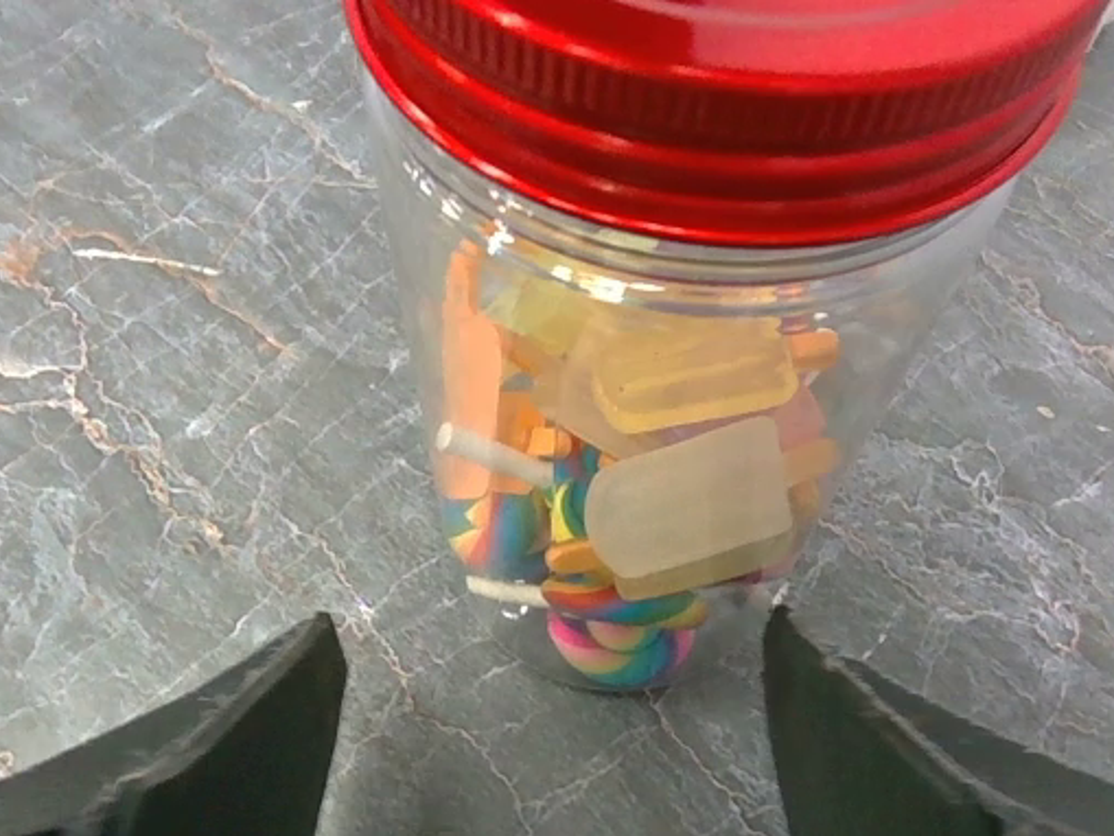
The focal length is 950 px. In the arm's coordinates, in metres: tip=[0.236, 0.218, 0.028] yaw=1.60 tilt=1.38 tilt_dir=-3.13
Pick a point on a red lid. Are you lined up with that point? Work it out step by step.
Red lid: at (716, 121)
Where the gripper would land, going straight down: (550, 634)
Error right in the image ≈ 0.008 m
Error up in the image ≈ -0.002 m
Image right, in the arm's axes = (cos(yaw), sin(yaw)) = (cos(1.60), sin(1.60)) = (-0.029, 1.000)
Image up, in the arm's axes = (-sin(yaw), cos(yaw)) = (-1.000, -0.029)
Move = error right × image right + error up × image up = 0.008 × (-0.029, 1.000) + (-0.002) × (-1.000, -0.029) = (0.002, 0.008) m
Goal = tip + move = (0.236, 0.218) + (0.002, 0.008) = (0.238, 0.226) m
Length of the move = √(0.002² + 0.008²) = 0.008 m
Lined up (within 0.02 m)? 0.008 < 0.02, so yes
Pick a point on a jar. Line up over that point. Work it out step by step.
Jar: at (697, 180)
Where the gripper would land, going straight down: (550, 634)
Error right in the image ≈ 0.007 m
Error up in the image ≈ -0.002 m
Image right, in the arm's axes = (cos(yaw), sin(yaw)) = (cos(1.60), sin(1.60)) = (-0.029, 1.000)
Image up, in the arm's axes = (-sin(yaw), cos(yaw)) = (-1.000, -0.029)
Move = error right × image right + error up × image up = 0.007 × (-0.029, 1.000) + (-0.002) × (-1.000, -0.029) = (0.002, 0.007) m
Goal = tip + move = (0.236, 0.218) + (0.002, 0.007) = (0.238, 0.225) m
Length of the move = √(0.002² + 0.007²) = 0.007 m
Already lined up (within 0.02 m)? 0.007 < 0.02, so yes
